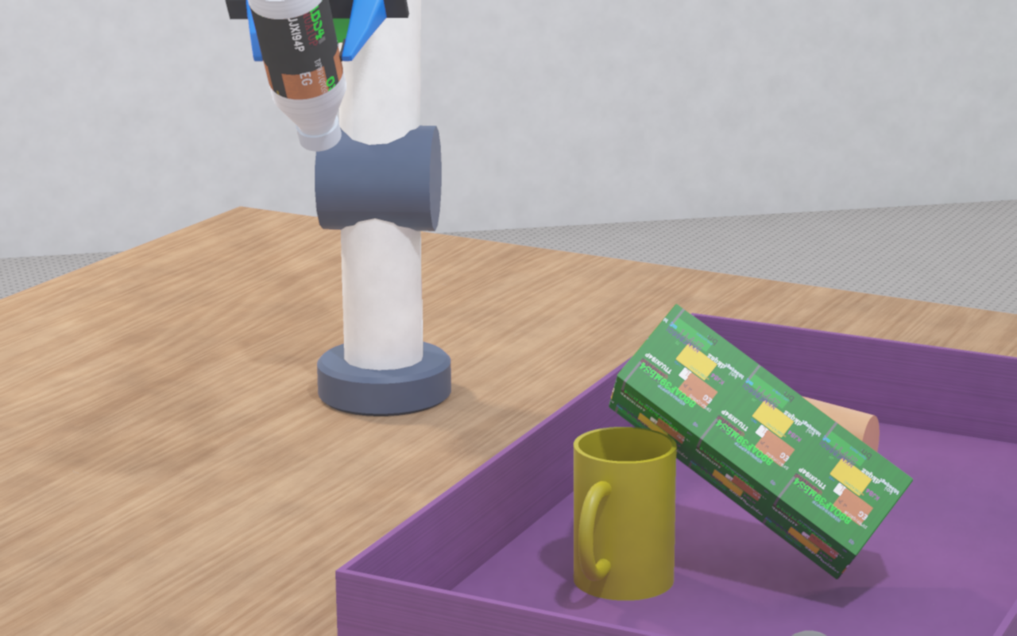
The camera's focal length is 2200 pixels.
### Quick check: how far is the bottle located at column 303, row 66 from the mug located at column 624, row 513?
0.37 m

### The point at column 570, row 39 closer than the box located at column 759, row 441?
no

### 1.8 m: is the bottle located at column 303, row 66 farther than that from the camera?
no

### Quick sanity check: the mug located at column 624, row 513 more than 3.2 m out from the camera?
no

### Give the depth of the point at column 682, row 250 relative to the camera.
4.94 m

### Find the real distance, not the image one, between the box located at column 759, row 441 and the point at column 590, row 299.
0.71 m

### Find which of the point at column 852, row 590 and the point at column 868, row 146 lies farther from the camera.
the point at column 868, row 146

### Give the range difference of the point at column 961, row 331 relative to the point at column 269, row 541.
0.47 m

